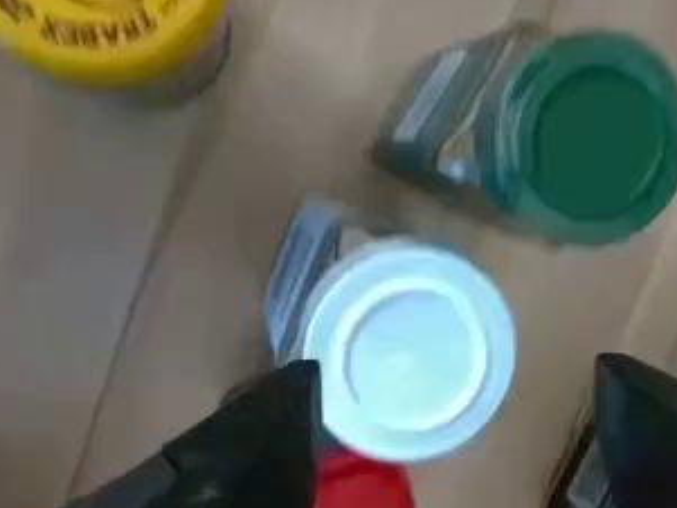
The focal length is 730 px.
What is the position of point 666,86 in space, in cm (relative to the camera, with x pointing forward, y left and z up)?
(14.6, -6.7, 3.4)

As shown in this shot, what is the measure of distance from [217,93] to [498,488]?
7.09 inches

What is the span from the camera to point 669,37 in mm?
257

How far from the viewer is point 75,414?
249 mm

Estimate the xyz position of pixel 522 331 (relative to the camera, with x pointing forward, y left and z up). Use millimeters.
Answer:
(269, -69, -29)

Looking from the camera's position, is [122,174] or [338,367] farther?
[122,174]

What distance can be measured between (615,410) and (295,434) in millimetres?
41

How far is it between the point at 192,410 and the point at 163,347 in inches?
0.98

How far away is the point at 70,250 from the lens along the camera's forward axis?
23.9 cm

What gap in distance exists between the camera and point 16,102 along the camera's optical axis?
0.229 m

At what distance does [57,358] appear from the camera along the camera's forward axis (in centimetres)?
24.5

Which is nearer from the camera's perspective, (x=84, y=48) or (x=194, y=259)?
(x=84, y=48)

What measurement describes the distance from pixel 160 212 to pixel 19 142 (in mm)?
47

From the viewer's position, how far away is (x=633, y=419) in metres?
0.087

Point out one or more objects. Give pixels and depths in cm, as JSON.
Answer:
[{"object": "white-lidded jar", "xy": [405, 347], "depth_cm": 13.6}, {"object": "green-lidded jar", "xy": [585, 133], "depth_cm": 14.4}]

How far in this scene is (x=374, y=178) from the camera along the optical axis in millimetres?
251

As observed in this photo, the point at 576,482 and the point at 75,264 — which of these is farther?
the point at 576,482

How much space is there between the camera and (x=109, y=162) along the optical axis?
0.237 meters
